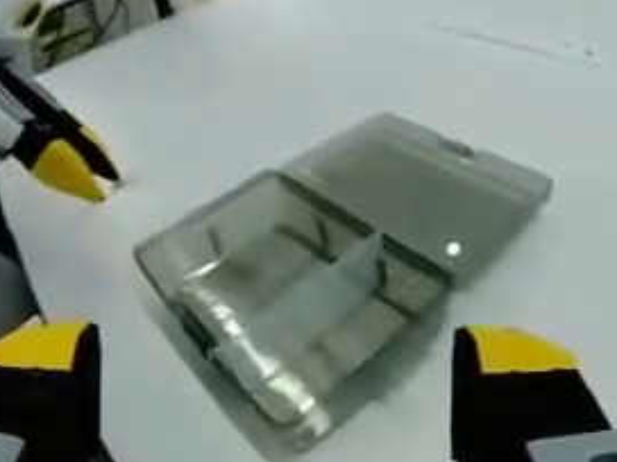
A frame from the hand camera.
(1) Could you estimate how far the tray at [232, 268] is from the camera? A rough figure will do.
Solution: 334 millimeters
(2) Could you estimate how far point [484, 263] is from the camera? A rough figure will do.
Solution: 262 millimeters
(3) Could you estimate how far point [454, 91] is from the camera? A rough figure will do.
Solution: 464 millimeters
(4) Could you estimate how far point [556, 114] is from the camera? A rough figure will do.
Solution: 402 millimeters
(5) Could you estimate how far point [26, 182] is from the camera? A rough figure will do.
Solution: 463 millimeters
